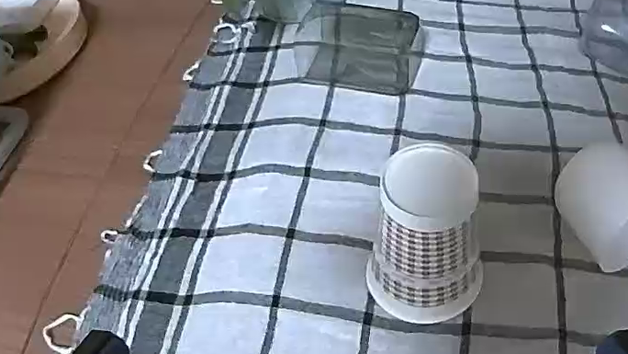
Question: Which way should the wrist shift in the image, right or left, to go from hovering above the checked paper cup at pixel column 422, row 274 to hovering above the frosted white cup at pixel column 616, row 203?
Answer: right

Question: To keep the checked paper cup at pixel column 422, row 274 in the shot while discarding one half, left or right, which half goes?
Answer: left

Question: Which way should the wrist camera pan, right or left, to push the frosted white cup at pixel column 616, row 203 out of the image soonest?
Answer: left

